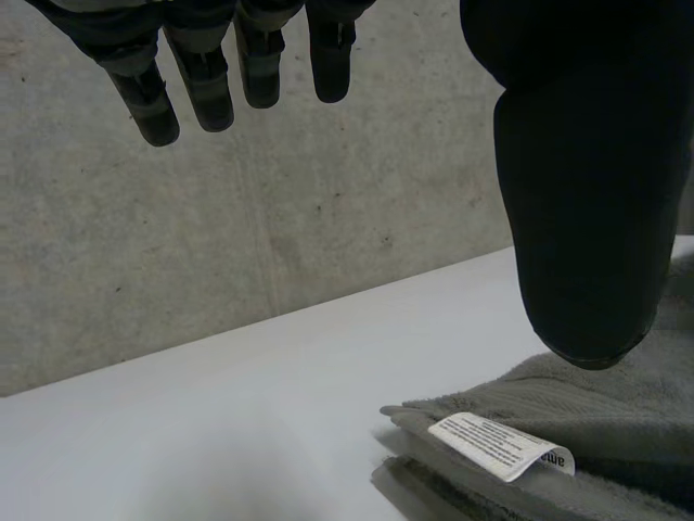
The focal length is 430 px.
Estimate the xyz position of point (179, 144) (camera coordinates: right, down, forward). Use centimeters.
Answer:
(-23.2, -16.4, 58.4)

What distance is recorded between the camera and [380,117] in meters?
0.710

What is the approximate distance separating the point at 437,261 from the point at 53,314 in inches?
23.66

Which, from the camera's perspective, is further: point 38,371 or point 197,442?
point 38,371

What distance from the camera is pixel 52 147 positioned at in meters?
0.523

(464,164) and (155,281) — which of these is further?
(464,164)

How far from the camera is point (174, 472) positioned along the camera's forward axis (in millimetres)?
353

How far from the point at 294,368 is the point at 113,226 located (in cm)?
30.9

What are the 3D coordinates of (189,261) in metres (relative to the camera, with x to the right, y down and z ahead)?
(-0.226, -0.004, 0.606)

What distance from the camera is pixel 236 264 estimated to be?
635 millimetres

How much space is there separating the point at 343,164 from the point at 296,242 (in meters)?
0.148

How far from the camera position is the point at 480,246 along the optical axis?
0.831m

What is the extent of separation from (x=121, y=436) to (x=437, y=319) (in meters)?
0.384

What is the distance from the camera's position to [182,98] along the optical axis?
57.8 centimetres

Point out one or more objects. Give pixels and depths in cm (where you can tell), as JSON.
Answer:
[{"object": "label", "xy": [500, 444]}, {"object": "table", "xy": [195, 435], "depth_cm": 39.8}, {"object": "concrete wall", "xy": [271, 238], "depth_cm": 65.3}]

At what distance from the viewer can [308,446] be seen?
361mm

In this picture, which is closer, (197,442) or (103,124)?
(197,442)

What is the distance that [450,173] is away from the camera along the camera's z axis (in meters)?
0.781
